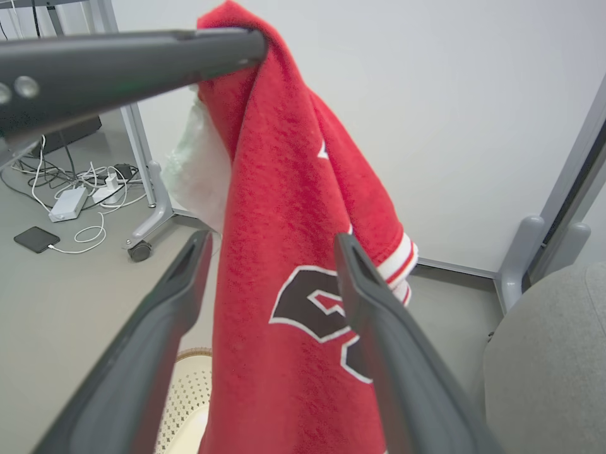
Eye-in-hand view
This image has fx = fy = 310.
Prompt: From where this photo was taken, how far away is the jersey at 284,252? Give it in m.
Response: About 0.119 m

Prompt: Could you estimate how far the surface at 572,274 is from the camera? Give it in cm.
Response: About 40.3 cm

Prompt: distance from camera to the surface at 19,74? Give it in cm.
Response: About 6.1 cm

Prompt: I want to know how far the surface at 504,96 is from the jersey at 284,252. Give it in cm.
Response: About 60.6 cm

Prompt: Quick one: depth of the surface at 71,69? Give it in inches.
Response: About 2.6 in

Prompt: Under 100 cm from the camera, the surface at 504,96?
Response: Yes

